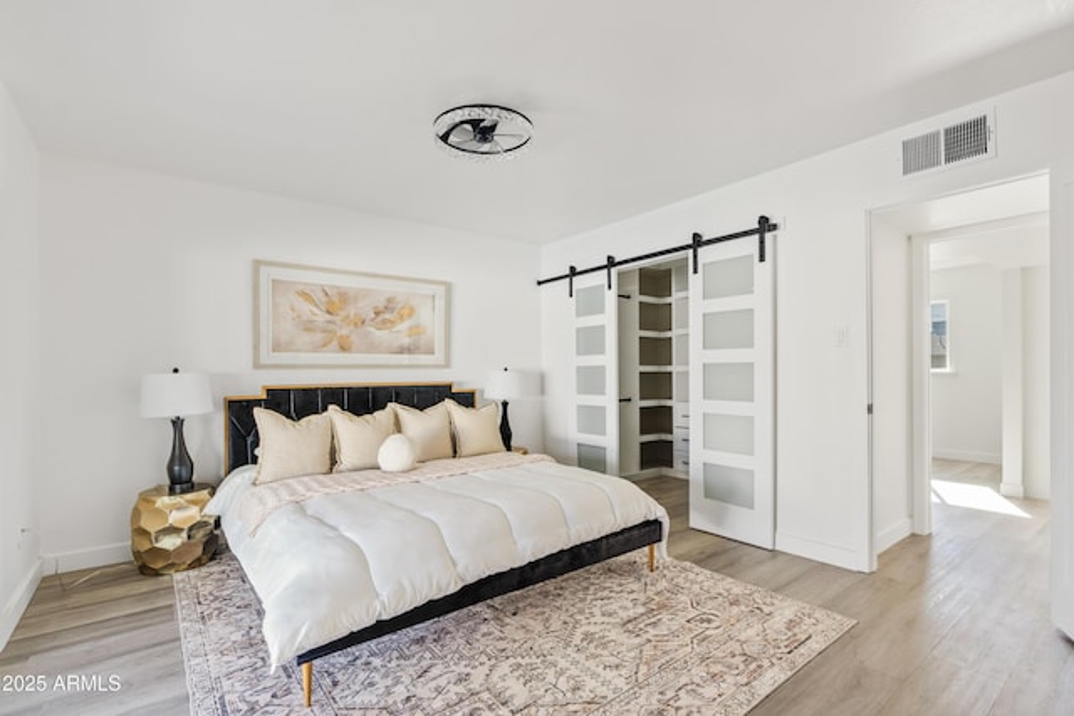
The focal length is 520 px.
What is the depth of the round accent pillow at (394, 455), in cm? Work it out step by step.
Edge pixels: (376, 456), (417, 455)
True size ≈ 26.4 cm
Size in pixels = √((417 - 376)² + (456 - 455)²) = 41 px
Depth = focal length × true size / size in pixels = 520 × 26.4 / 41 = 334.8 cm
